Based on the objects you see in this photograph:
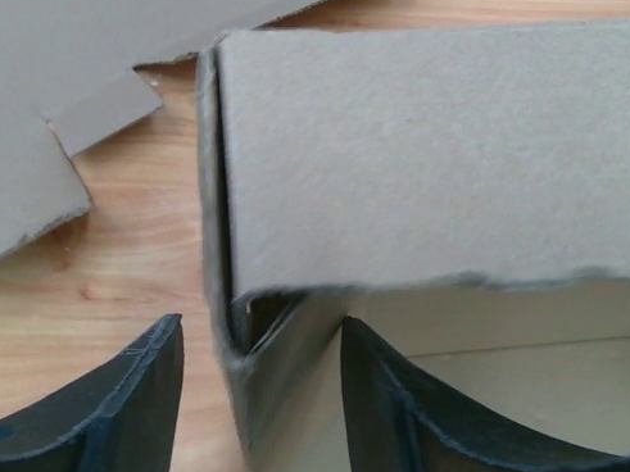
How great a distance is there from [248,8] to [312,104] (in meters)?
0.276

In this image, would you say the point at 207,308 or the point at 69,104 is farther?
the point at 69,104

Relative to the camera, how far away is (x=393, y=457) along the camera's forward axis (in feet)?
0.287

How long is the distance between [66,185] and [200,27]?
13.2 centimetres

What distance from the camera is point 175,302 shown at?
265 millimetres

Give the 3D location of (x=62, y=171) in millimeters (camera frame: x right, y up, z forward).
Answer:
(-137, 35, 291)

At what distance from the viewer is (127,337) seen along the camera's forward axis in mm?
255

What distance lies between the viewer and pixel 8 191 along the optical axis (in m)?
0.283

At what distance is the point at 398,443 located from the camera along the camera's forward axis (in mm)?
85

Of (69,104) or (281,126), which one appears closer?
(281,126)

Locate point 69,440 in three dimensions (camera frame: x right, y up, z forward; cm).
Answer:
(-3.1, -2.6, 6.6)

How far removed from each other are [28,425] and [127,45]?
0.306 metres

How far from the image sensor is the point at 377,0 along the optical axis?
1.201 ft

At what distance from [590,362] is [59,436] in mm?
261

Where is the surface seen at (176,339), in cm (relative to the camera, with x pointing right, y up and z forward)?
(-3.3, -2.5, 12.9)

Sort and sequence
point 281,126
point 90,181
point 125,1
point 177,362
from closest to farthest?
point 281,126 < point 177,362 < point 90,181 < point 125,1

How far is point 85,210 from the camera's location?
281mm

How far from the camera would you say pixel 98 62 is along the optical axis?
12.82 inches

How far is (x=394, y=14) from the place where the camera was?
36.1 centimetres

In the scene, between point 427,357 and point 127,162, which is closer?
point 427,357

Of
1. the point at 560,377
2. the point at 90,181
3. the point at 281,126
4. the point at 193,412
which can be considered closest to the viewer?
the point at 281,126

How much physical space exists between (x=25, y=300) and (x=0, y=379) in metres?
0.039

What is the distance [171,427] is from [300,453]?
12.7 centimetres
